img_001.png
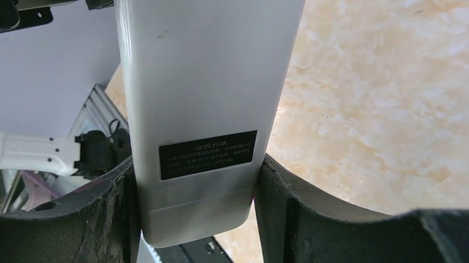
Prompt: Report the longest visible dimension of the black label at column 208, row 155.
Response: ~3.6 cm

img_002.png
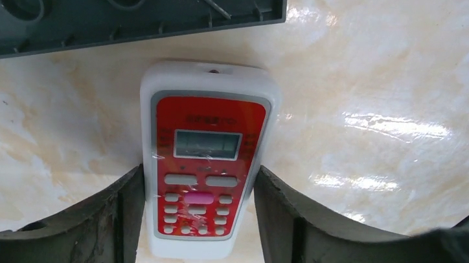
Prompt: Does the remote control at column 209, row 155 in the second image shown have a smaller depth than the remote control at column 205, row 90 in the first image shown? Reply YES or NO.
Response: NO

